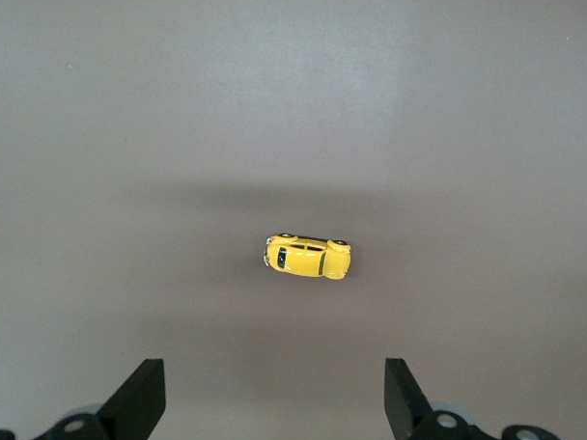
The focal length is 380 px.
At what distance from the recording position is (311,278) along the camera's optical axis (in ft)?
1.63

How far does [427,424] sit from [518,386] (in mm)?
542

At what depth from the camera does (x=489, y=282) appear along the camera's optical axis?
1.614ft

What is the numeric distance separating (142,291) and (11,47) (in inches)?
12.86

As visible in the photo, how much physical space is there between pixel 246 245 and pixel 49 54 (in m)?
0.32

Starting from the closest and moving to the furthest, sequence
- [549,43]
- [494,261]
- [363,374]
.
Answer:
[549,43]
[494,261]
[363,374]

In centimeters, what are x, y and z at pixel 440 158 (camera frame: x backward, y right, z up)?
(-45.8, 18.1, 7.5)

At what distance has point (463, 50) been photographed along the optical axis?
43.0cm

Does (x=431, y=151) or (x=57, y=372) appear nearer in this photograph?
(x=431, y=151)

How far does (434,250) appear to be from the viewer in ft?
1.59

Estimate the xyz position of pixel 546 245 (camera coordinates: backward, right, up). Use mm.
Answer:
(-479, 331, -33)

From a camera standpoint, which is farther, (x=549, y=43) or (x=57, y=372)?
(x=57, y=372)

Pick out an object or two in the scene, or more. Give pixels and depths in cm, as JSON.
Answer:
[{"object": "car", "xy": [307, 258], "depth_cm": 45.3}]

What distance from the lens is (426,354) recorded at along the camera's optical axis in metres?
0.52

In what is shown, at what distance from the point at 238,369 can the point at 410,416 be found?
1.492 feet

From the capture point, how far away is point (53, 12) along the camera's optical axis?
1.403ft

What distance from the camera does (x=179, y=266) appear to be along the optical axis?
1.623 ft

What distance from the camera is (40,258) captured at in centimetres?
49.5
